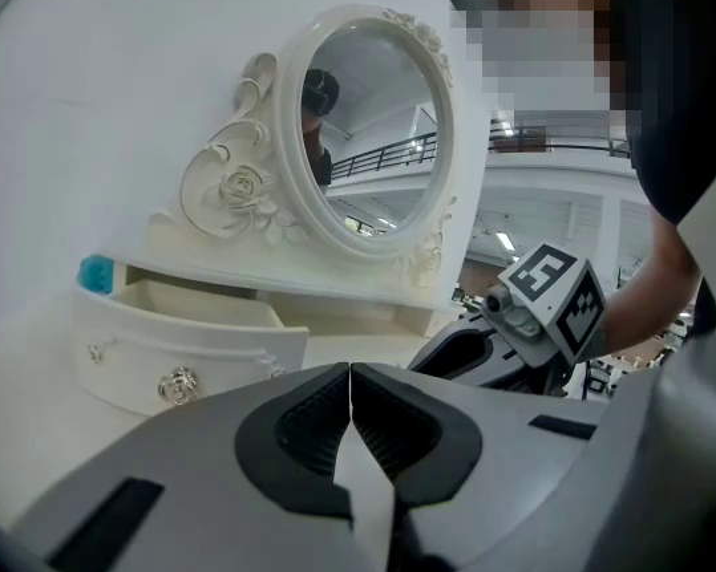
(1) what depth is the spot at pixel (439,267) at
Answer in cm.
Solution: About 61.4 cm.
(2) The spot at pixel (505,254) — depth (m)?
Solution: About 3.788 m.
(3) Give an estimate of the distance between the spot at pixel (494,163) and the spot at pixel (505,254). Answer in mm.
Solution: About 2271 mm.
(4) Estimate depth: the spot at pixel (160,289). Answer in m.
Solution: About 0.154 m.
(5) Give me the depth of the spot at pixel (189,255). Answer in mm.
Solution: About 229 mm.
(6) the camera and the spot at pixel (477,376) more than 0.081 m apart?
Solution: Yes.
